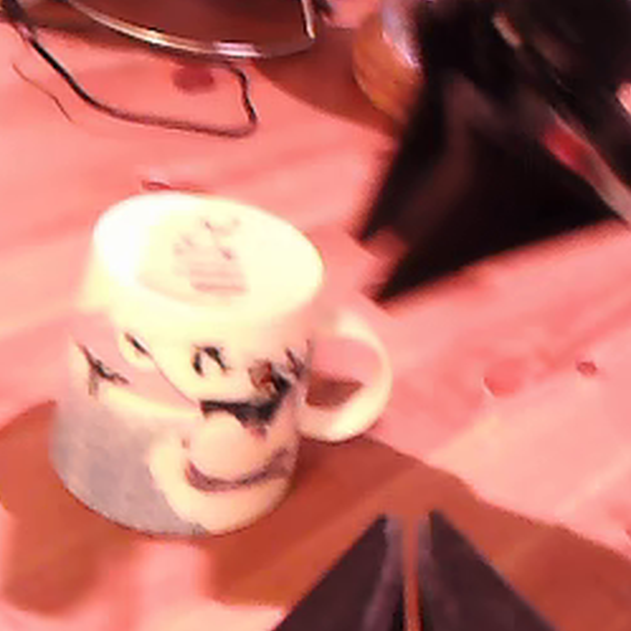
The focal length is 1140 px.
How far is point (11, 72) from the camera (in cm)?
62.6
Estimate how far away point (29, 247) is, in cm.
48.4
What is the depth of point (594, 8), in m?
0.31
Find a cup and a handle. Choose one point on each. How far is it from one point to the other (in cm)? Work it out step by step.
Cup: at (186, 414), depth ≈ 33.9 cm
Handle: at (338, 424), depth ≈ 41.9 cm
Gap across the image ≈ 4.3 cm
Depth gap = 41.9 − 33.9 = 8.0 cm
Total distance = √(gap across the image² + depth gap²) = √(4.3² + 8.0²) = 9.1 cm
